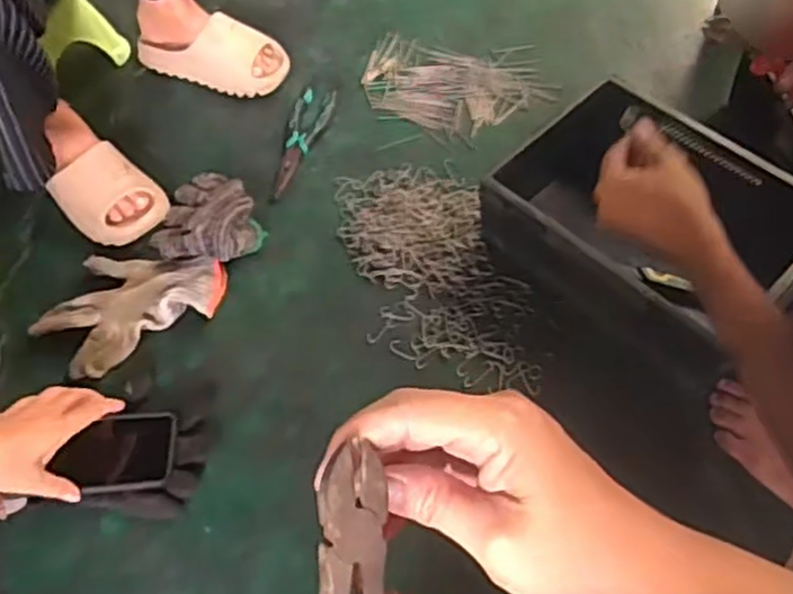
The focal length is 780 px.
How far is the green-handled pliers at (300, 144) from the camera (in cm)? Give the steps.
Edge pixels: (321, 88), (278, 201)
Actual size across the view ≈ 17.0 cm
Size in the image = √((321 - 278)² + (201 - 88)²) = 121 px
Depth = focal length · actual size / size in the image = 780 · 17.0 / 121 = 109.6 cm
